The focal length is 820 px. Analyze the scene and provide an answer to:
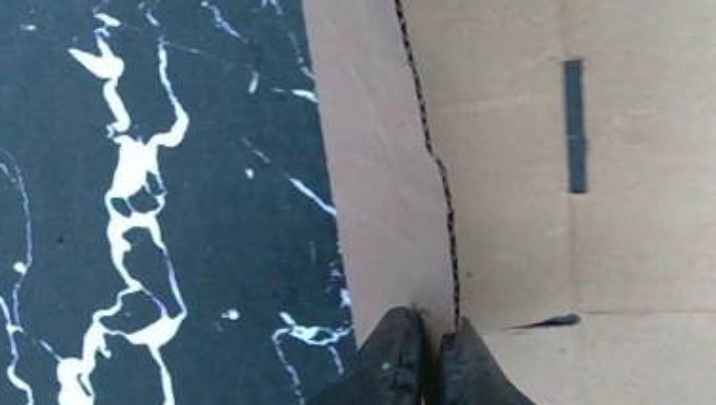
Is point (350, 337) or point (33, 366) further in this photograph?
point (33, 366)

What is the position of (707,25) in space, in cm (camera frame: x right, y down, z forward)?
(7.2, -3.6, 16.3)

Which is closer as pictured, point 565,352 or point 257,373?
point 565,352

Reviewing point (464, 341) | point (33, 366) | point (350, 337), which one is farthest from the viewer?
point (33, 366)

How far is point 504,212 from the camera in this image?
0.188 meters

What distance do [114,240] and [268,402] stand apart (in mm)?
59

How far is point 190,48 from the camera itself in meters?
0.198

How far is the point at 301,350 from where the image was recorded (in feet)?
0.709

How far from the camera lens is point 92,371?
23.7 cm

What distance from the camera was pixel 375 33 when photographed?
17.4 centimetres

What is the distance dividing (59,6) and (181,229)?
0.060 m

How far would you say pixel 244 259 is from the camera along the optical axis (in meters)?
0.212

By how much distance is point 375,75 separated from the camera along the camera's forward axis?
0.176 m

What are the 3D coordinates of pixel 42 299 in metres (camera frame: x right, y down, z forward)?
(-0.085, 0.027, 0.233)

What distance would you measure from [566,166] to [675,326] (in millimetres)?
46

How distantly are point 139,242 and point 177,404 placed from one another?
48mm

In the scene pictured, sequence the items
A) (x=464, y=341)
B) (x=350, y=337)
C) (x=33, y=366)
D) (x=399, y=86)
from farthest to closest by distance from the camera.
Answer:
(x=33, y=366) > (x=350, y=337) > (x=399, y=86) > (x=464, y=341)

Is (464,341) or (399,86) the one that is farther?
(399,86)

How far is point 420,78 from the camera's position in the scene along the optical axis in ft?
0.603

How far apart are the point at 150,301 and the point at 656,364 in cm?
13.1

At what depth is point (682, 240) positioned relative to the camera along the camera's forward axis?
0.584ft

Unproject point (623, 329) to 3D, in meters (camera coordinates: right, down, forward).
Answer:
(0.063, 0.030, 0.188)
